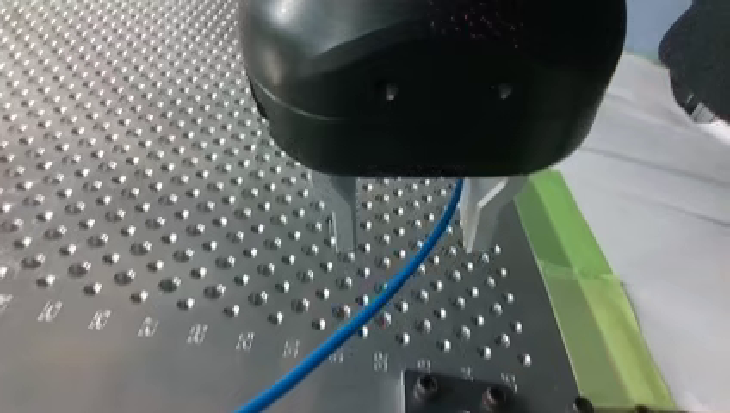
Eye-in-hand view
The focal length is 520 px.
camera distance: the spot at pixel column 665, row 154 less than the spot at pixel column 260, row 252?

No.

Camera-to-spot at pixel column 207, row 59 range? Use metres.

About 0.438 m from the camera.

Q: distance between the spot at pixel column 677, row 167 and the spot at pixel column 216, row 83? Use metres.

About 0.421 m, straight-line.

Range to the spot at pixel column 98, row 394? Use metres.

0.193 m from the camera.

how far is the spot at pixel column 524, row 245 from the spot at pixel column 260, row 252 in real life
Use metres.

Around 0.163 m.

